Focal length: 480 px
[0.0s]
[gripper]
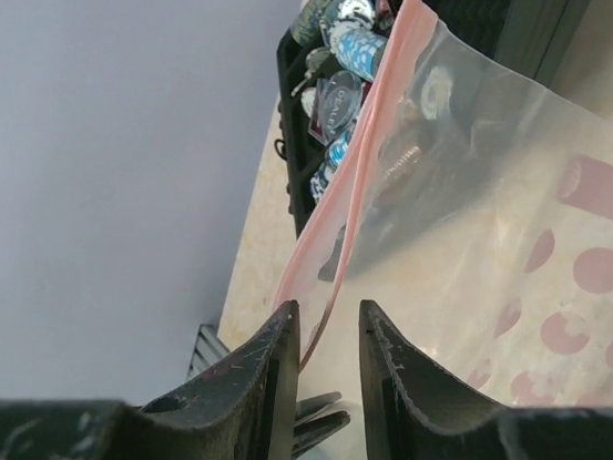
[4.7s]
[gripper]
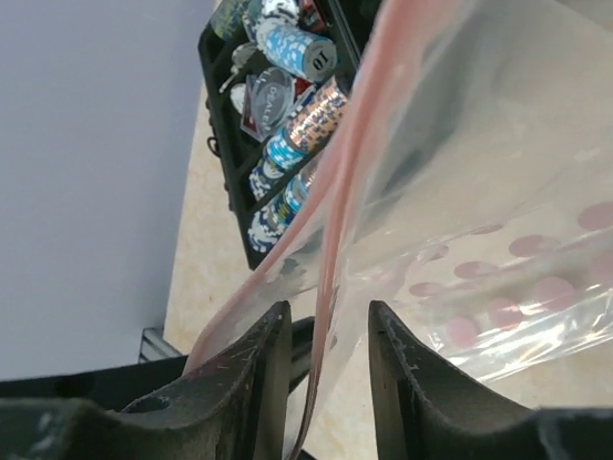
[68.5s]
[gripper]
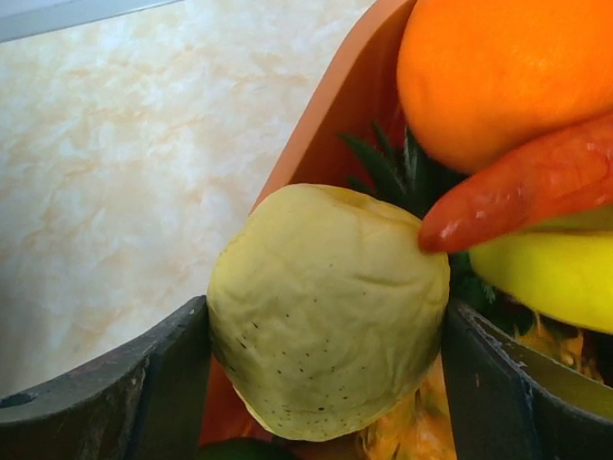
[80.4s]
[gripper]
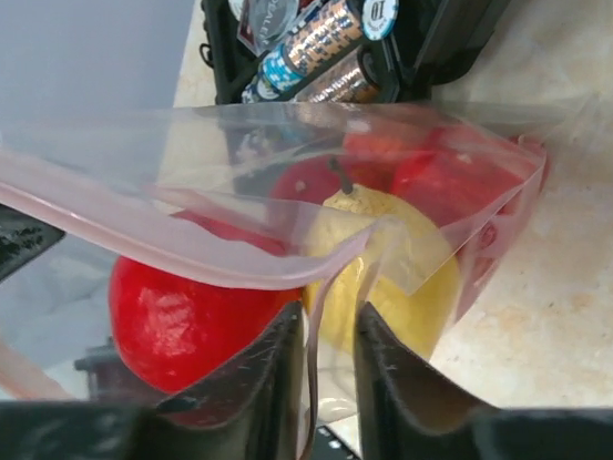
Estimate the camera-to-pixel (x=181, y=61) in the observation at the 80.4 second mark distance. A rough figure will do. 74 cm
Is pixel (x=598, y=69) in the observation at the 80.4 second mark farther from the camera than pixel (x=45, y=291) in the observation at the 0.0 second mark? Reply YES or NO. NO
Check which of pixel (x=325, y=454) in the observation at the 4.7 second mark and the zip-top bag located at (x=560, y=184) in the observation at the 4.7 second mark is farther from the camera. Pixel (x=325, y=454) in the observation at the 4.7 second mark
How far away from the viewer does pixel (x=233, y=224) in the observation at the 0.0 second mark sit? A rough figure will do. 80 cm
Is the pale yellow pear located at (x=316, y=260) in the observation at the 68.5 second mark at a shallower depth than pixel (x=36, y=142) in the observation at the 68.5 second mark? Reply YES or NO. YES
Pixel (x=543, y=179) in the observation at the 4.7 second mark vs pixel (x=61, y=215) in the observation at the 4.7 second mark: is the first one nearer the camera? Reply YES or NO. YES
